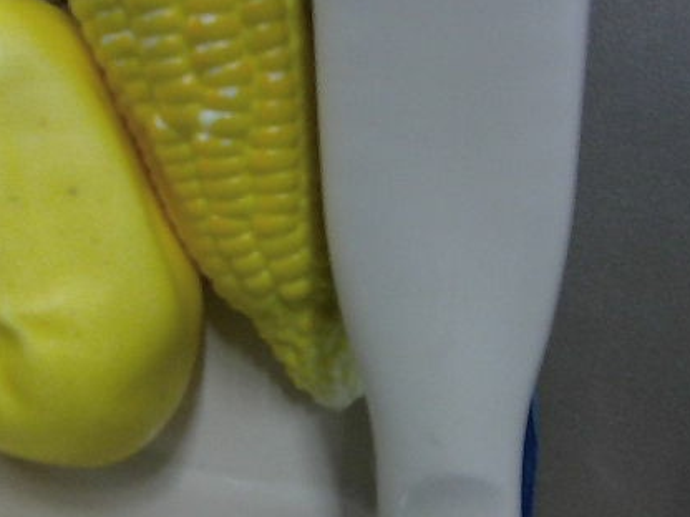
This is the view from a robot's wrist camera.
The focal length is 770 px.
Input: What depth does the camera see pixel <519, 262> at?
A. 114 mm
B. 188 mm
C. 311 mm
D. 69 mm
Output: A
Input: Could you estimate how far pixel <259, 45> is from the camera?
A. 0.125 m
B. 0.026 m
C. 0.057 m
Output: A
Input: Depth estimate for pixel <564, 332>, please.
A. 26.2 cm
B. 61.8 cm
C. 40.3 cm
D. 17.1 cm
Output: D
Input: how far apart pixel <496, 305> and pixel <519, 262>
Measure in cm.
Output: 0.7 cm
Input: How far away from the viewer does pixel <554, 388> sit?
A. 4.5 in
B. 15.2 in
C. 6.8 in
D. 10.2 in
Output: C
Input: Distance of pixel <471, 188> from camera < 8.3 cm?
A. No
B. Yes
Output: A
